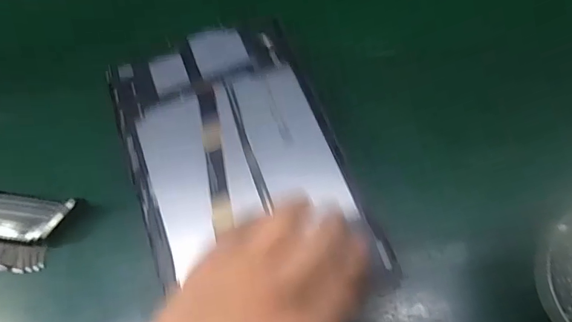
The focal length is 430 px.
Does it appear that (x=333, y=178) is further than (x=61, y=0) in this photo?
No

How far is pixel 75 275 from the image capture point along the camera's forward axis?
0.336 metres

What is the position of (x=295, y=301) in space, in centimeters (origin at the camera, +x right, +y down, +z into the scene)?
(0.5, 7.4, 22.6)

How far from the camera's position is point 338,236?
0.867 feet

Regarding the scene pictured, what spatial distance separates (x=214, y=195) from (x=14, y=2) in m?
0.439

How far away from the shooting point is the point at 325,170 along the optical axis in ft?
1.032

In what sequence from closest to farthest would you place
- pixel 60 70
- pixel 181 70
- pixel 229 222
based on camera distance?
pixel 229 222, pixel 181 70, pixel 60 70

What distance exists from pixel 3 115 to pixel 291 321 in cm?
46.8

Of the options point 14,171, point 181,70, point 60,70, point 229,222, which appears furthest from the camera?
point 60,70

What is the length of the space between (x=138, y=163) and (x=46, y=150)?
11.72 inches

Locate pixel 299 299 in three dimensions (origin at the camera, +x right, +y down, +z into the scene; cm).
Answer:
(0.7, 7.3, 22.7)

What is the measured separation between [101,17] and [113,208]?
38.7 cm

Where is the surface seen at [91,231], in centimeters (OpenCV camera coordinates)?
(-15.7, 5.7, 34.7)

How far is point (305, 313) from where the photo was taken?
22.7cm

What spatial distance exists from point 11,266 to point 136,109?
0.500 ft

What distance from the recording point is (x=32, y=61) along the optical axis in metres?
0.556

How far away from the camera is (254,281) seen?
225 millimetres

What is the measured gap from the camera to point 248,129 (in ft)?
1.087

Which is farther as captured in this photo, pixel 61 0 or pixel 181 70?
pixel 61 0

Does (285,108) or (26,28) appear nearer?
(285,108)

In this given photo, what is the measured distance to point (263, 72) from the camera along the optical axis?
34.6cm

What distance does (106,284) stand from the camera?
0.345 metres

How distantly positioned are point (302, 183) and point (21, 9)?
0.477m
